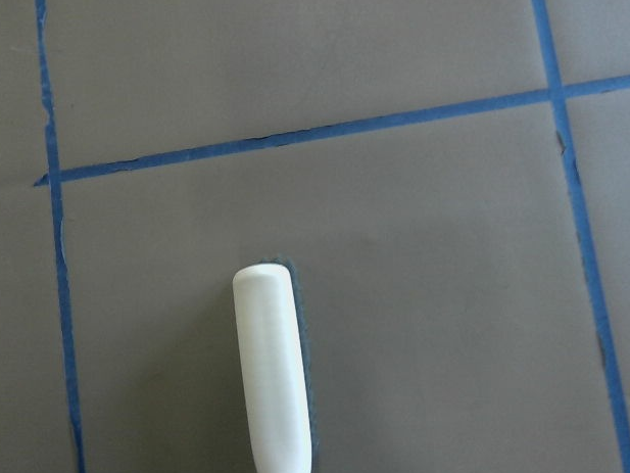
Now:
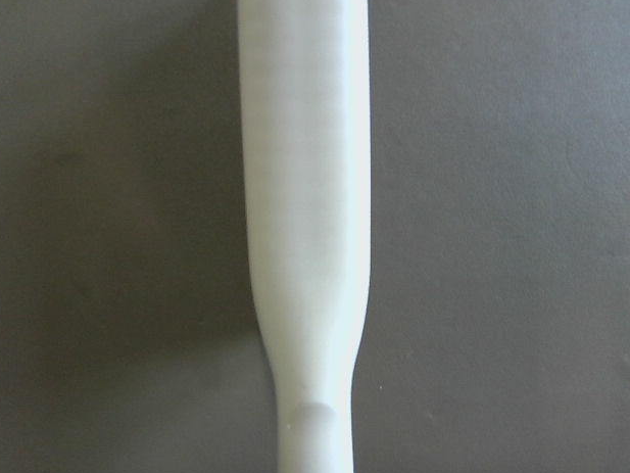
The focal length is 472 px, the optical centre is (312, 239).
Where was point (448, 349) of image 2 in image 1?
[391, 461]
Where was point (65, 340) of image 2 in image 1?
[161, 467]
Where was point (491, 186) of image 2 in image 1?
[405, 356]
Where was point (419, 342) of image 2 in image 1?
[372, 458]
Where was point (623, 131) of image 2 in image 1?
[482, 317]
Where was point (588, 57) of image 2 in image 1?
[453, 275]
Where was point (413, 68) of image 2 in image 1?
[350, 291]
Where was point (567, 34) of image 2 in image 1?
[438, 263]
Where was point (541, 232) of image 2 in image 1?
[440, 383]
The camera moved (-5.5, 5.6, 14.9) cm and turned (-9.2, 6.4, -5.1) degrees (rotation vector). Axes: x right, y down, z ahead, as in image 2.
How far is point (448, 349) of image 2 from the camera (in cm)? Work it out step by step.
In image 1: (391, 461)
Lens distortion: small
With the camera's turn undone = (391, 461) rotated by (9.2, -6.4, 5.1) degrees = (319, 376)
Shift in x = 319 - 448 = -129 px
Pixels from centre = 319 - 312 = 7 px
Depth = (focal length * move right - pixels from centre * move ahead) / shift = (472 * (-5.5) - 7 * 14.9) / (-129) = (-2596 - 104.3) / (-129) = -2700.3 / (-129) = 20.9 cm
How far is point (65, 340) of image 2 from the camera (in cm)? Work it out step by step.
In image 1: (161, 467)
Lens distortion: small
With the camera's turn undone = (161, 467) rotated by (9.2, -6.4, 5.1) degrees = (95, 371)
Shift in y = 371 - 340 = 31 px
Pixels from centre = 371 - 239 = 132 px
Depth = (focal length * move down - pixels from centre * move ahead) / shift = (472 * 5.6 - 132 * 14.9) / 31 = (2643.2 - 1966.8) / 31 = 676.4 / 31 = 21.8 cm
